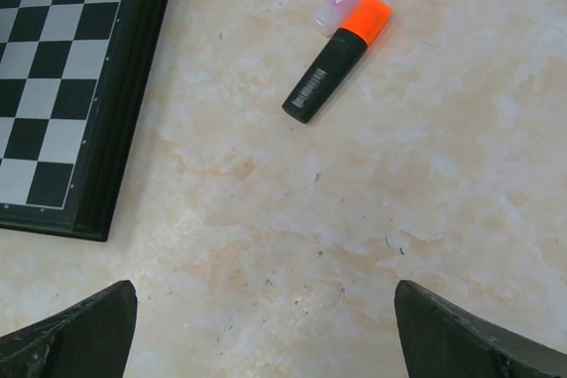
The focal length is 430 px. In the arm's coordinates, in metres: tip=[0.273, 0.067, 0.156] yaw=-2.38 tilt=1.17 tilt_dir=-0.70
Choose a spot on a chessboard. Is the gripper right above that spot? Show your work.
Chessboard: at (33, 157)
Spot straight below the gripper: (320, 323)
Error right in the picture: about -0.217 m
Error up in the picture: about 0.126 m
Picture right, in the arm's axes = (cos(yaw), sin(yaw)) = (cos(-2.38), sin(-2.38)) = (-0.724, -0.690)
Picture up, in the arm's axes = (-sin(yaw), cos(yaw)) = (0.690, -0.724)
Move = error right * picture right + error up * picture up = -0.217 * (-0.724, -0.690) + 0.126 * (0.690, -0.724) = (0.244, 0.059) m
New position = tip + move = (0.273, 0.067) + (0.244, 0.059) = (0.517, 0.126) m
Distance to move = sqrt(0.244^2 + 0.059^2) = 0.251 m
Lined up (within 0.02 m)? 0.251 >= 0.02, so no
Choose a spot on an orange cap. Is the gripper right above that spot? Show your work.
Orange cap: at (368, 18)
Spot straight below the gripper: (320, 323)
Error right in the picture: about 0.044 m
Error up in the picture: about 0.217 m
Picture right, in the arm's axes = (cos(yaw), sin(yaw)) = (cos(-2.38), sin(-2.38)) = (-0.724, -0.690)
Picture up, in the arm's axes = (-sin(yaw), cos(yaw)) = (0.690, -0.724)
Move = error right * picture right + error up * picture up = 0.044 * (-0.724, -0.690) + 0.217 * (0.690, -0.724) = (0.118, -0.187) m
New position = tip + move = (0.273, 0.067) + (0.118, -0.187) = (0.391, -0.120) m
Distance to move = sqrt(0.118^2 + (-0.187)^2) = 0.221 m
Lined up (within 0.02 m)? 0.221 >= 0.02, so no
